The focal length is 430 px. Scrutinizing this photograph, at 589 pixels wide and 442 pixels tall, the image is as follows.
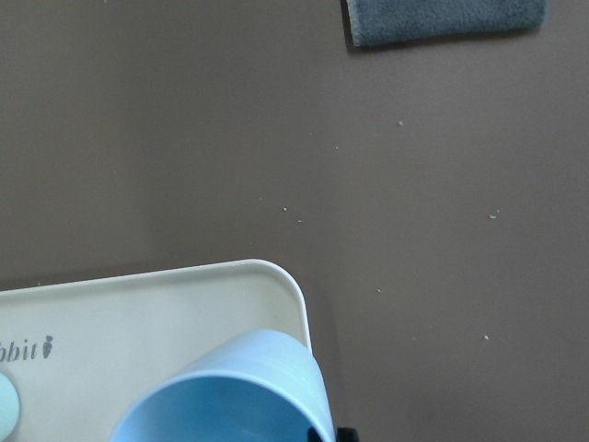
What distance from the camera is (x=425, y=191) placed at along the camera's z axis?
0.279 metres

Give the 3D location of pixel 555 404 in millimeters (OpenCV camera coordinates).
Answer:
(163, 116, 267)

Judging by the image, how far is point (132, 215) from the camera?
12.05 inches

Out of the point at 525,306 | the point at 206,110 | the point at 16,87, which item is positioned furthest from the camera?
the point at 16,87

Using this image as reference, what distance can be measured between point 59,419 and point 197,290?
0.143 meters

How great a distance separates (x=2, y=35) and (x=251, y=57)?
197 millimetres

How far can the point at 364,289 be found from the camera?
0.930 ft

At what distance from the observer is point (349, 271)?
0.285 m

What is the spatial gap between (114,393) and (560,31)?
38.7 cm

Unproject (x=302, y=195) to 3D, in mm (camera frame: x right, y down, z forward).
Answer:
(5, -16, 290)

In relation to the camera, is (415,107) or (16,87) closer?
(415,107)

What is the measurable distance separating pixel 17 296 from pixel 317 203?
9.17 inches

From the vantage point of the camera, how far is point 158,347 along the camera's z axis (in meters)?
0.300

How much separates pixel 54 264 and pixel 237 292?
14.0 centimetres

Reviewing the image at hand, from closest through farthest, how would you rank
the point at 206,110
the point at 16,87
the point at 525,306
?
the point at 525,306
the point at 206,110
the point at 16,87

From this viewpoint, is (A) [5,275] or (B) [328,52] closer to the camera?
(B) [328,52]

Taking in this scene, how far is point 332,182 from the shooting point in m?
0.287

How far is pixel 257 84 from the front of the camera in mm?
295

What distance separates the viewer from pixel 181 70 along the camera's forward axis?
0.992 feet

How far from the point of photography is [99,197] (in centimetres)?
31.0

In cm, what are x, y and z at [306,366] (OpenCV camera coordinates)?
(0.5, 7.0, 20.4)

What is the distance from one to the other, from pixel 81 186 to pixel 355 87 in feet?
0.685
